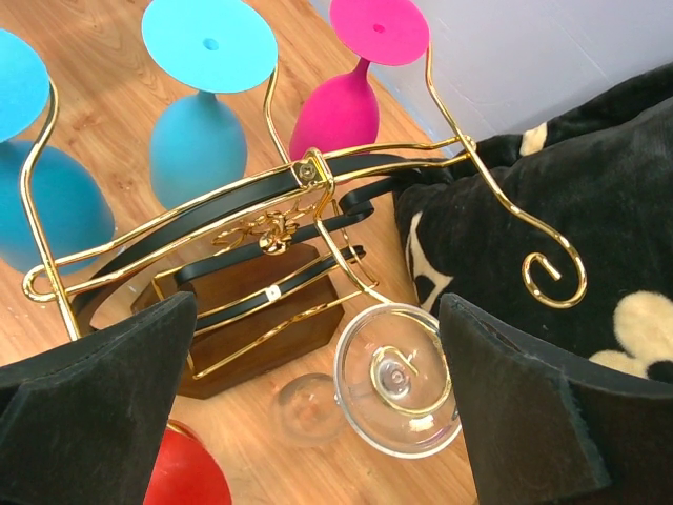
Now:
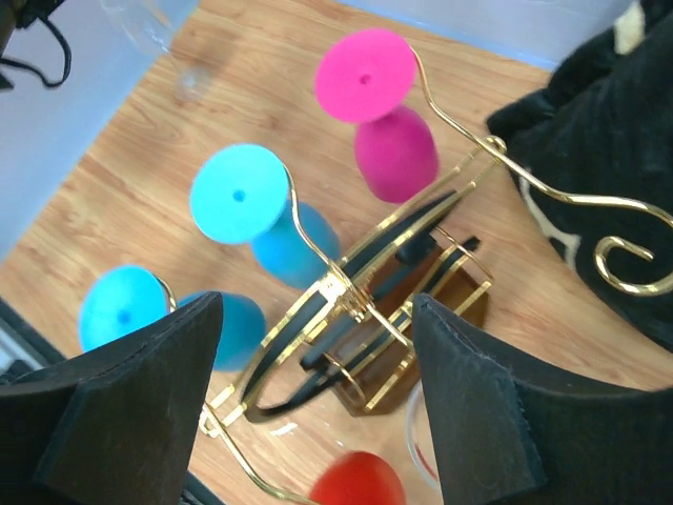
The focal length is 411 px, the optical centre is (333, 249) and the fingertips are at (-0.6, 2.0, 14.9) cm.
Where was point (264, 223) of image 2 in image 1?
[227, 85]
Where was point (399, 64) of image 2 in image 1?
[414, 32]
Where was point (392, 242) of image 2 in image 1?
[375, 166]
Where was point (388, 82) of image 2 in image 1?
[399, 41]
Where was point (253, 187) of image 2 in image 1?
[235, 48]
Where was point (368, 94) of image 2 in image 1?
[378, 40]
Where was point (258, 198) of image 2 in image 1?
[234, 59]
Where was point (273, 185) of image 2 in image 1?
[260, 59]
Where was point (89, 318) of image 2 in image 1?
out of view
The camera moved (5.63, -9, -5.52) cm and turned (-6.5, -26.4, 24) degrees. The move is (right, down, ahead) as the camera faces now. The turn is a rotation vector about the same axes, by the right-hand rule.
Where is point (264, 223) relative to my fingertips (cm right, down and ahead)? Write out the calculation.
Same point in image 1: (227, 85)
Lens distortion: small
Corrected for the turn = (227, 85) rotated by (6.5, 26.4, -24) degrees = (346, 57)
Shift in y = 57 - 223 = -166 px
Pixels from centre = 57 - 249 = -192 px
Depth = (focal length · move down - pixels from centre · move ahead) / shift = (411 · (-9) - (-192) · (-5.52)) / (-166) = (-3699 - 1059.84) / (-166) = -4758.84 / (-166) = 28.7 cm
Right of the camera = (x - centre x) · depth / focal length = (264 - 333) · 28.7 / 411 = -4.8 cm
Down from the camera = (y - centre y) · depth / focal length = (223 - 249) · 28.7 / 411 = -1.8 cm
From the fingertips = (right, down, depth) - fingertips = (-4.8, -1.8, 28.7) - (-0.6, 2.0, 14.9) = (-4.2, -3.8, 13.8) cm
Is that point where the fingertips would close? no
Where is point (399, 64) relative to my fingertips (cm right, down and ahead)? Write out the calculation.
Same point in image 1: (414, 32)
Lens distortion: small
Corrected for the turn = (414, 32) rotated by (6.5, 26.4, -24) degrees = (513, -139)
Shift in y = -139 - 64 = -203 px
Pixels from centre = -139 - 249 = -388 px
Depth = (focal length · move down - pixels from centre · move ahead) / shift = (411 · (-9) - (-388) · (-5.52)) / (-203) = (-3699 - 2141.76) / (-203) = -5840.76 / (-203) = 28.8 cm
Right of the camera = (x - centre x) · depth / focal length = (399 - 333) · 28.8 / 411 = 4.6 cm
Down from the camera = (y - centre y) · depth / focal length = (64 - 249) · 28.8 / 411 = -13.0 cm
From the fingertips = (right, down, depth) - fingertips = (4.6, -13.0, 28.8) - (-0.6, 2.0, 14.9) = (5.2, -15.0, 13.9) cm
Is that point where the fingertips would close? no
